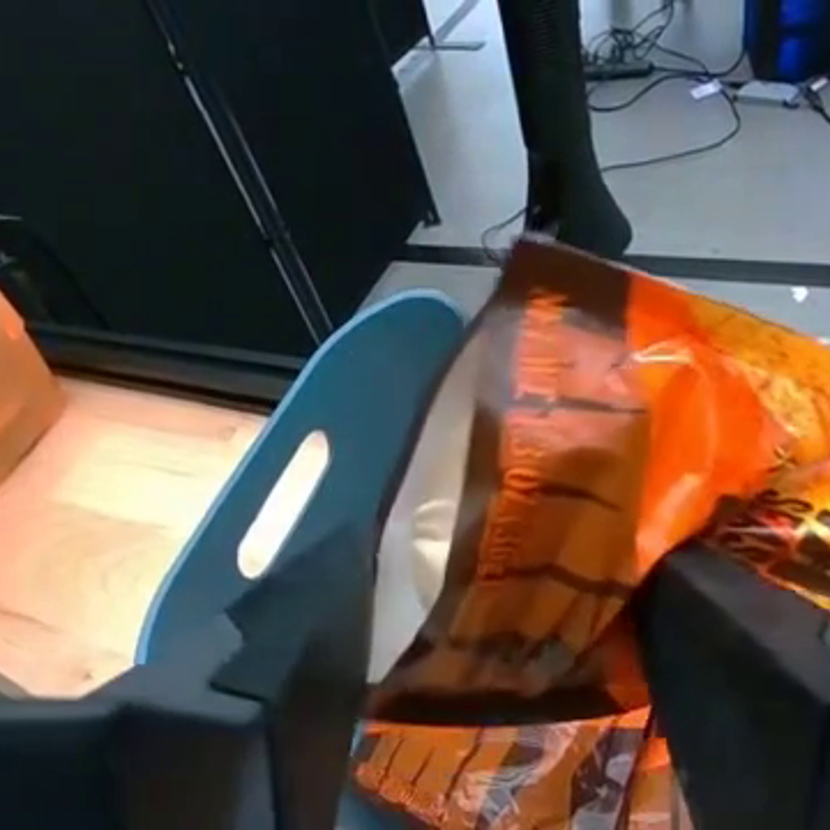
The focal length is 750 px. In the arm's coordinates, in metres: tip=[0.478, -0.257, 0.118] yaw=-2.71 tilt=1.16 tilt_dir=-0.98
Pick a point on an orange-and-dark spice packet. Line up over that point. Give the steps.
Orange-and-dark spice packet: at (681, 427)
Spot straight below the gripper: (502, 545)
Error right in the image ≈ 0.026 m
Error up in the image ≈ -0.002 m
Image right, in the arm's axes = (cos(yaw), sin(yaw)) = (cos(-2.71), sin(-2.71)) = (-0.908, -0.418)
Image up, in the arm's axes = (-sin(yaw), cos(yaw)) = (0.418, -0.908)
Move = error right · image right + error up · image up = 0.026 · (-0.908, -0.418) + (-0.002) · (0.418, -0.908) = (-0.024, -0.009) m
Goal = tip + move = (0.478, -0.257) + (-0.024, -0.009) = (0.454, -0.266) m
Length of the move = √((-0.024)² + (-0.009)²) = 0.026 m
Lined up to begin with (within 0.02 m)? 0.026 ≥ 0.02, so no
